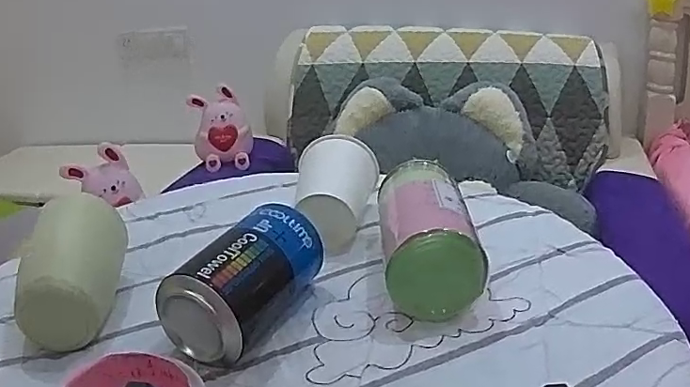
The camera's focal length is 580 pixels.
### For my lab report, what is the width of the green lid at <435, 274> in centimetres?
6.4 cm

### I'd like to know which is nearer the camera: the green lid at <435, 274> or the white paper cup at <336, 169>.
the green lid

